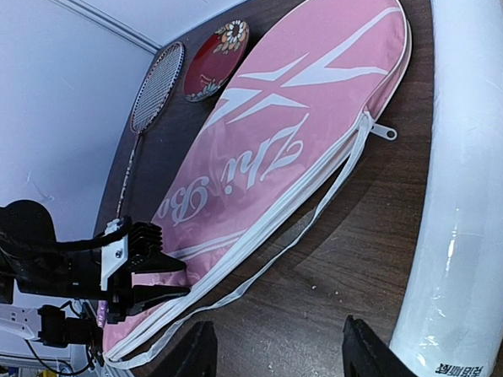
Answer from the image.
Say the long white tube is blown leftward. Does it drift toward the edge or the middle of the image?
the middle
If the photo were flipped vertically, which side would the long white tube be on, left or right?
right
